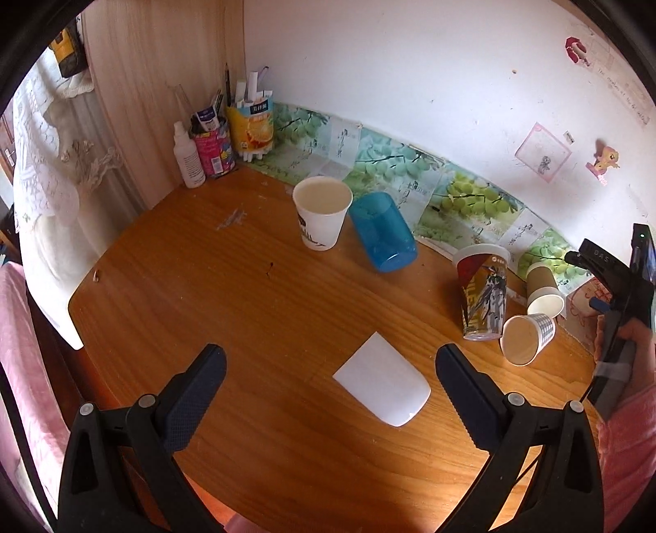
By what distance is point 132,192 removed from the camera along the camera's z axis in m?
0.393

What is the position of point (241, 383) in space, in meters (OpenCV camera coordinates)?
(-0.099, 0.123, 0.254)

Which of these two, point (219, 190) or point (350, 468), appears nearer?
point (350, 468)

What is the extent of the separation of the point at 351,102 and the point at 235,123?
0.205m

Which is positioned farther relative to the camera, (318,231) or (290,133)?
(290,133)

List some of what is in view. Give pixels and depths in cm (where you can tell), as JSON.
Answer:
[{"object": "spray bottle", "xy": [187, 156], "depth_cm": 34.9}, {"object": "upright white paper cup", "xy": [322, 213]}, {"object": "blue cup", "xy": [381, 232], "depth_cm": 31.7}, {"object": "wooden desk", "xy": [246, 295], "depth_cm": 31.0}, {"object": "brown cup", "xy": [543, 289], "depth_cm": 29.0}, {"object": "printed tall cup", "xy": [484, 293], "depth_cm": 26.7}]

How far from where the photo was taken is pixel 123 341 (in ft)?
0.837

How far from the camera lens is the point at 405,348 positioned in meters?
0.291

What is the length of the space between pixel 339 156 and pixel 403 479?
0.525m

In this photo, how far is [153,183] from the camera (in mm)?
352

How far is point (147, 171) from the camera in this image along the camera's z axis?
0.325 metres

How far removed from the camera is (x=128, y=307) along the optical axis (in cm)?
28.1

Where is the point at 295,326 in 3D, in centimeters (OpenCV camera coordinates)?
(-4.0, 6.2, 29.6)

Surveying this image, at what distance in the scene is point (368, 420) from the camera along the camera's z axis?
24.5 centimetres

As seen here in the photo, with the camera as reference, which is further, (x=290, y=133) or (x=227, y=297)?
(x=290, y=133)

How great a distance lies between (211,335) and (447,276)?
1.107 feet

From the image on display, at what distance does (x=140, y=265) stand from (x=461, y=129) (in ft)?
1.745

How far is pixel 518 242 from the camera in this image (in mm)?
361
